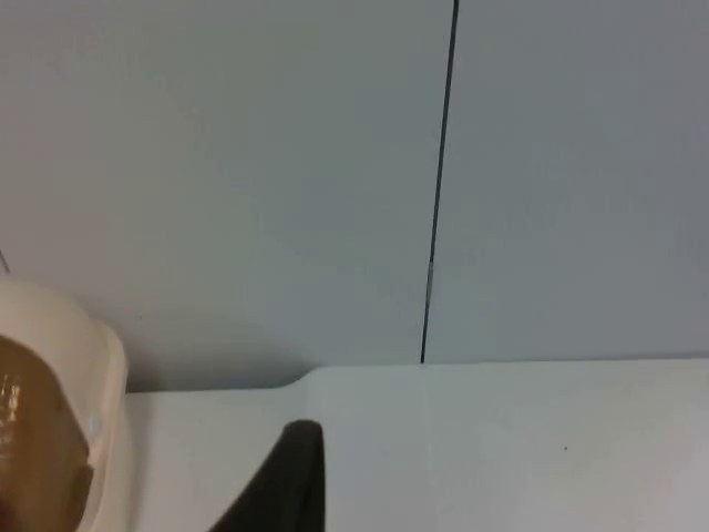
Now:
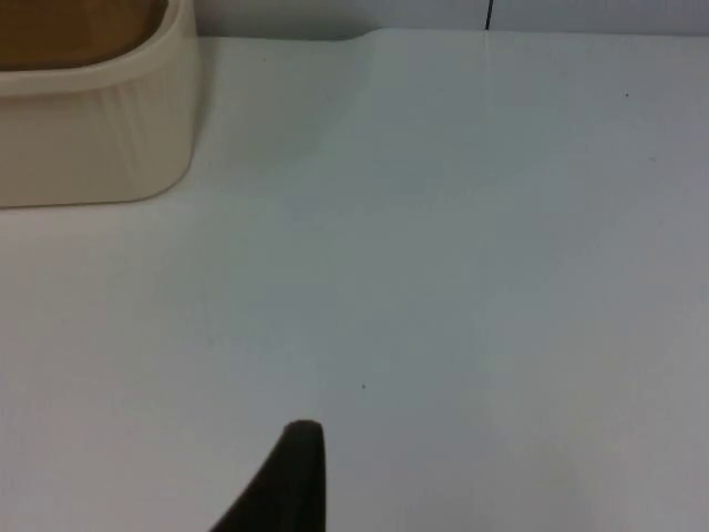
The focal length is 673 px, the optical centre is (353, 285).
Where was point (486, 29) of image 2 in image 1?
[422, 362]
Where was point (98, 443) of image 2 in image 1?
out of view
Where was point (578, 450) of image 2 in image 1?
out of view
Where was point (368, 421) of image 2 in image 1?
out of view
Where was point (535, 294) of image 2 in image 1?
out of view
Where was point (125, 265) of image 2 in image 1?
out of view
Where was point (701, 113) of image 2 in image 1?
[642, 474]
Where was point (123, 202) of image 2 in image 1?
out of view
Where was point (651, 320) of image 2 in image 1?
out of view
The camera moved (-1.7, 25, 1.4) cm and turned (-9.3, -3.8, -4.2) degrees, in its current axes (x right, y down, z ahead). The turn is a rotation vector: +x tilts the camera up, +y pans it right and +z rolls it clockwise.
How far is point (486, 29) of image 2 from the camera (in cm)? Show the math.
Match in image 1: (422, 362)
Lens distortion: small
With the camera's turn undone = (422, 362) rotated by (9.3, 3.8, 4.2) degrees = (465, 259)
Parallax in y = 259 - 29 = 230 px
Pixels from centre = 259 - 285 = -26 px
Depth = (focal length * move down - pixels from centre * move ahead) / parallax = (673 * 25 - (-26) * 1.4) / 230 = (16825 - (-36.4)) / 230 = 16861.4 / 230 = 73.3 cm
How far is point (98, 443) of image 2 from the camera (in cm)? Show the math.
Match in image 1: out of view, so can't triangulate
Estimated depth ~ 39.1 cm
